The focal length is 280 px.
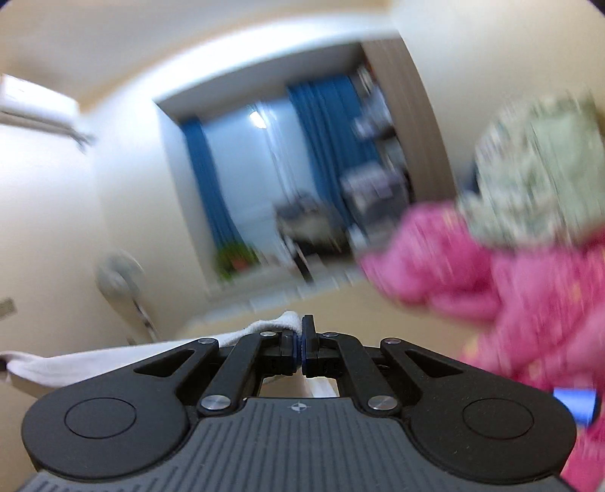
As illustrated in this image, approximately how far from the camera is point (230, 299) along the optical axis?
7.563ft

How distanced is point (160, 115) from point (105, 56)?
91.4 cm

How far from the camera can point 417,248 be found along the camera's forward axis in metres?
1.205

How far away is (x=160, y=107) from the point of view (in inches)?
90.73

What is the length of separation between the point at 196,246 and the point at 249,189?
948 millimetres

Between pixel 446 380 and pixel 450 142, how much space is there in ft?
8.061

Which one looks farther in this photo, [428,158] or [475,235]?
[428,158]

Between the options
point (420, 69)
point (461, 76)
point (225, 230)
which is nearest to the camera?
point (461, 76)

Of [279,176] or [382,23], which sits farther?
[279,176]

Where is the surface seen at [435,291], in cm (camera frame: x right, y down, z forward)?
(54.9, 14.6, 102.7)

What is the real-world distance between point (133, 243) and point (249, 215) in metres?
1.246

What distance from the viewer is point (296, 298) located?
1.681 metres

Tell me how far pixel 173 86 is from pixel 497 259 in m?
2.730

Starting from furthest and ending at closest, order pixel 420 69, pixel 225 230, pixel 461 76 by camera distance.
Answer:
pixel 225 230 → pixel 420 69 → pixel 461 76

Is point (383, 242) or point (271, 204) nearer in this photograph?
point (383, 242)

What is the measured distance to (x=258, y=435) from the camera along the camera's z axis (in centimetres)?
4.7

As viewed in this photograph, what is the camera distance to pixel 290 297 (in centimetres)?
173.7

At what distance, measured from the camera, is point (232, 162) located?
9.479 ft

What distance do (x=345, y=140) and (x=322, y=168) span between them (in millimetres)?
409

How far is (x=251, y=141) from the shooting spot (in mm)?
2875

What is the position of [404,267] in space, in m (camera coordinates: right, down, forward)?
(0.477, 0.057, 1.203)

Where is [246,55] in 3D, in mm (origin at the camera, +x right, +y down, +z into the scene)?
(-466, -1774, 2026)

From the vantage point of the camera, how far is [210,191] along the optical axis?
2.769 meters
